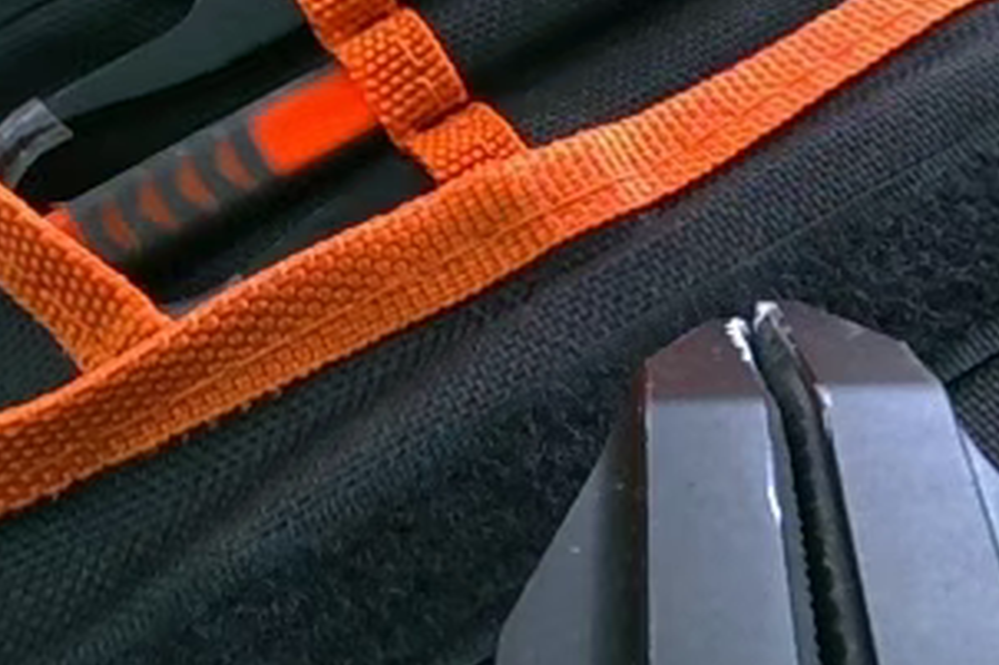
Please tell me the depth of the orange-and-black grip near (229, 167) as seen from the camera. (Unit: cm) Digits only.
13.5

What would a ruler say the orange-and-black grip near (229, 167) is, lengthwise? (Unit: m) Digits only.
0.032

